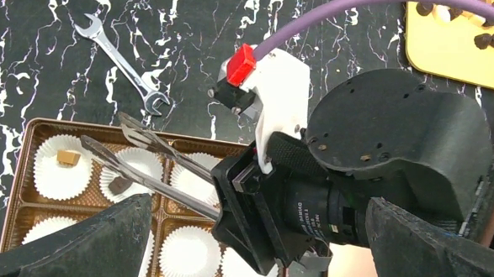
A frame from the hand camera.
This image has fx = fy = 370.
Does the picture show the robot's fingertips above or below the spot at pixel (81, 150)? below
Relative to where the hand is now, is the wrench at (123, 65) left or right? left
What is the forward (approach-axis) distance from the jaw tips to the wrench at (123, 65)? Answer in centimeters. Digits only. 33.8
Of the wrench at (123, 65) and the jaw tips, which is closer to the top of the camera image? the wrench at (123, 65)
